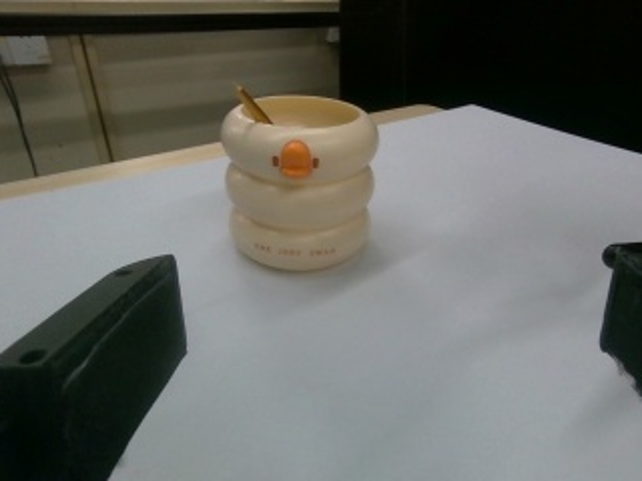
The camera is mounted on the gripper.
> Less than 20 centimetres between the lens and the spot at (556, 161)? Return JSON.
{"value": false}
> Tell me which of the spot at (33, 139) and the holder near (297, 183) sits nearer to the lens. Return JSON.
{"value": "holder near (297, 183)"}
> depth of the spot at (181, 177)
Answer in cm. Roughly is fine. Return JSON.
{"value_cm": 43}
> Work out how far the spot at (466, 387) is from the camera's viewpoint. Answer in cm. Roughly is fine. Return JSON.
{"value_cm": 22}
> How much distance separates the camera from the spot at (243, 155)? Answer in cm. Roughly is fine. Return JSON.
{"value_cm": 26}
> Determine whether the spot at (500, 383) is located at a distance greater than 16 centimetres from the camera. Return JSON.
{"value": true}
